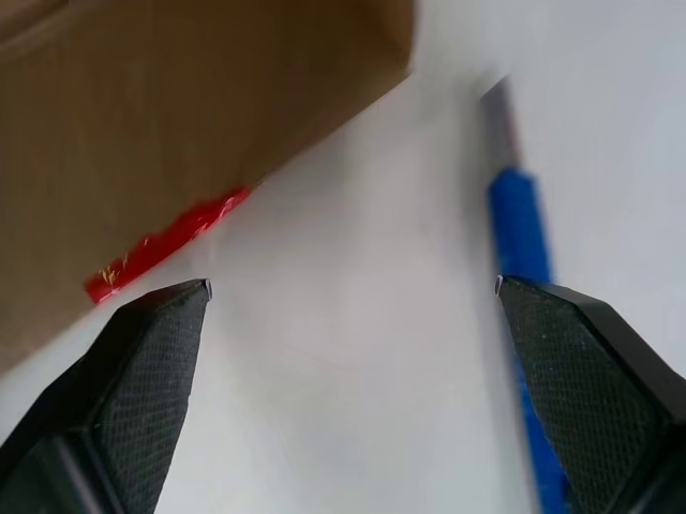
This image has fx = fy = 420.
depth reading for the blue cutter	5 inches.
the spot at pixel [289, 475] → the spot at pixel [414, 134] length	4 inches.
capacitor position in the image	No capacitor in this image.
